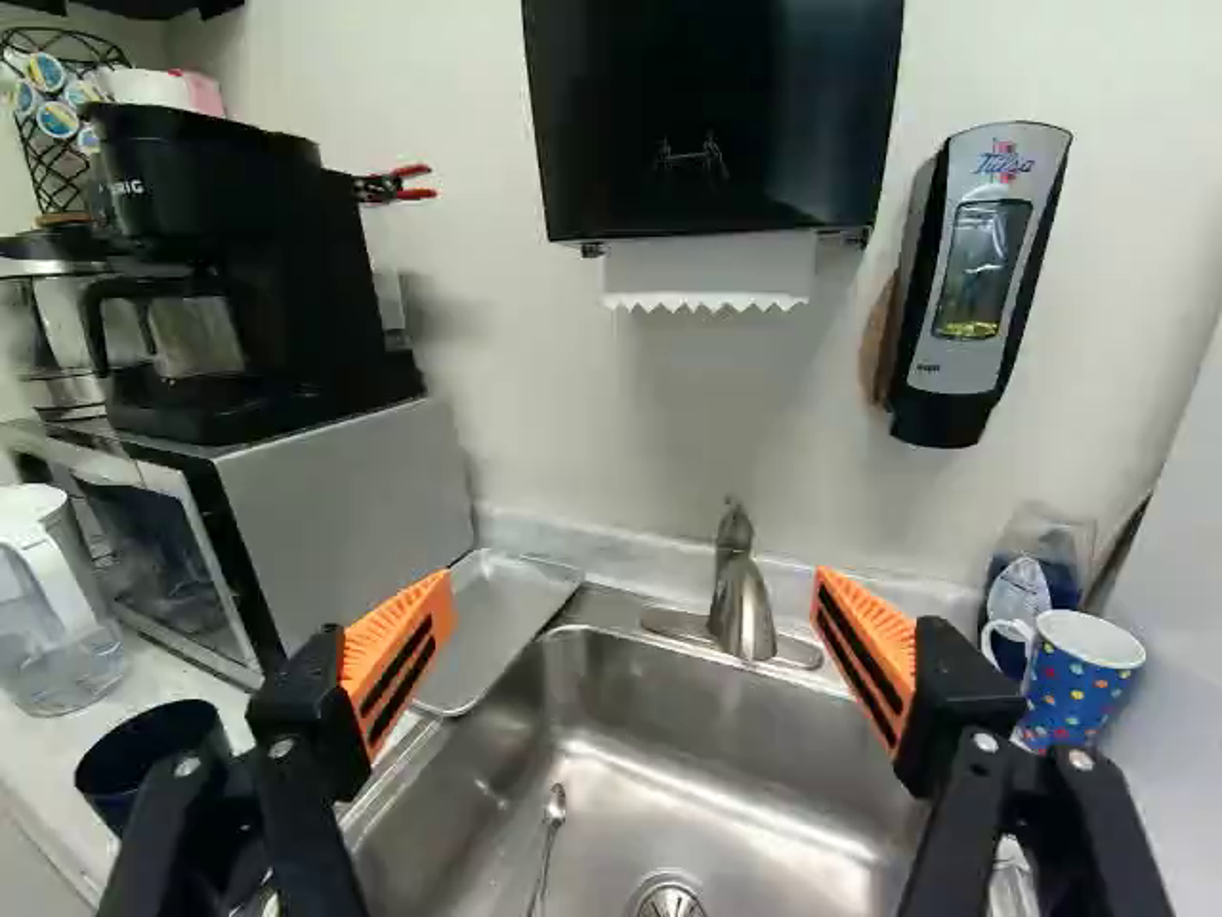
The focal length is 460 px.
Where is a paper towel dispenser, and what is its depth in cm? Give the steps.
Location: (694, 115)
Opposite edges: (535, 120), (890, 120)
Apparent span = 890 - 535 = 355 px
Real span: about 28.8 cm
Depth = focal length * real span / apparent span = 460 * 28.8 / 355 = 37.3 cm
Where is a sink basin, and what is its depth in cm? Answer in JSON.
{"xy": [732, 791], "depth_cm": 64.9}
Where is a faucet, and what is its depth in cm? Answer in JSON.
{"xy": [739, 625], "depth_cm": 42.3}
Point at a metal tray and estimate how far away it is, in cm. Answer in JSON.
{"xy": [506, 597], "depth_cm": 76.3}
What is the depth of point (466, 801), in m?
0.569
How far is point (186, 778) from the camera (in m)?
0.097
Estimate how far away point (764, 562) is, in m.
0.698
